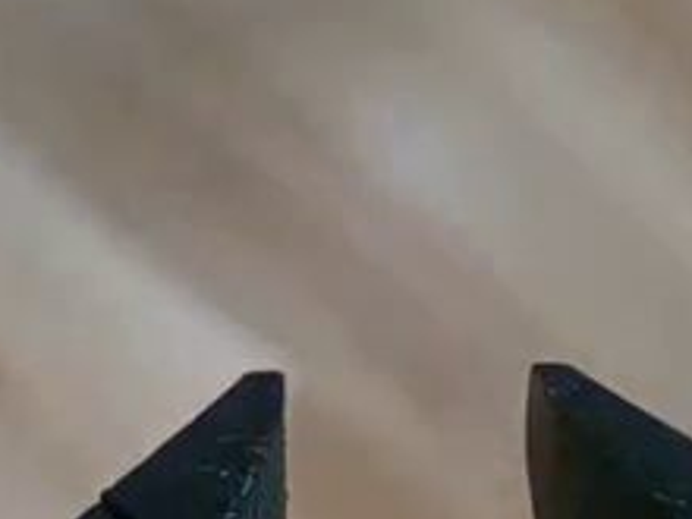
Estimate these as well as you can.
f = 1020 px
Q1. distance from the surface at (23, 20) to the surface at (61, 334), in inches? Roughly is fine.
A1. approx 3 inches

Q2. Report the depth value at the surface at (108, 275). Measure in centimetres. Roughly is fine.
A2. Roughly 24 centimetres from the viewpoint.

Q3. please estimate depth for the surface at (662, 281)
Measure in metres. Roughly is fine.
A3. I'd say 0.24 metres.

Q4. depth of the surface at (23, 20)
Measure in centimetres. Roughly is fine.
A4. 22 centimetres from the camera.

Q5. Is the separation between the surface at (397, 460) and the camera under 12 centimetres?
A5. no

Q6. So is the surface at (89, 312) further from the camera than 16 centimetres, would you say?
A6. yes

